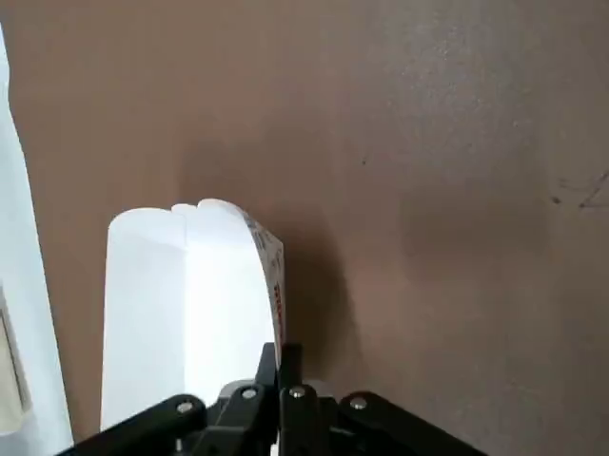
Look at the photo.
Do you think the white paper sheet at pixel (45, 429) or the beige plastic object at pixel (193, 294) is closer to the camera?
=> beige plastic object
